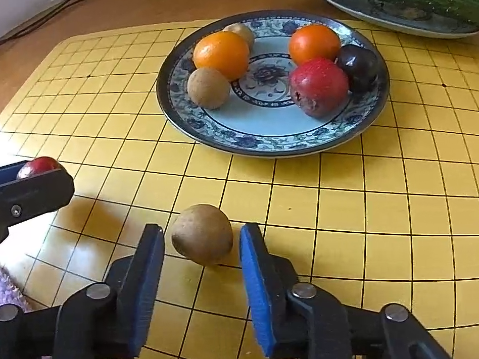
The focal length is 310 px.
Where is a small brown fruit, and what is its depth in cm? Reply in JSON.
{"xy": [201, 234], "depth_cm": 11.9}
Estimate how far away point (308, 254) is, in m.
0.127
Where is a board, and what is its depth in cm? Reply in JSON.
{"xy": [430, 192], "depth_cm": 12.9}
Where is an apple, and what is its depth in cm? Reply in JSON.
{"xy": [40, 165], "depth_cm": 14.6}
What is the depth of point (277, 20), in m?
0.232
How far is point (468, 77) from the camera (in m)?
0.169
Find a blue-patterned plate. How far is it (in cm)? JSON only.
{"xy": [253, 137], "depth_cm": 16.8}
